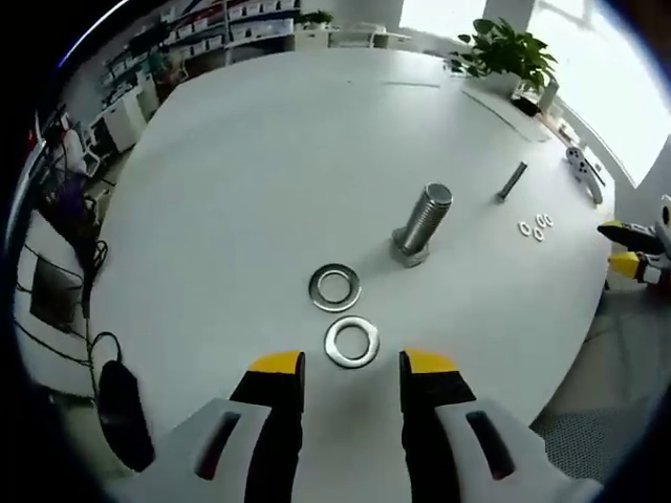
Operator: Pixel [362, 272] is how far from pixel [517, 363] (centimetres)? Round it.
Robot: Estimated: 16 cm.
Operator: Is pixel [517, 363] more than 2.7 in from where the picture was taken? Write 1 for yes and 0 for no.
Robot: 1
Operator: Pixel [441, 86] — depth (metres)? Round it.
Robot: I'd estimate 0.43 m.
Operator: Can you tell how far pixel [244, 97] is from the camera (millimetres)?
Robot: I'd estimate 319 mm.
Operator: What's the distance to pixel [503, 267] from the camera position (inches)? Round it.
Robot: Looks like 7 in.
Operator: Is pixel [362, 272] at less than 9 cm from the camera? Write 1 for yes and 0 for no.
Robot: 0
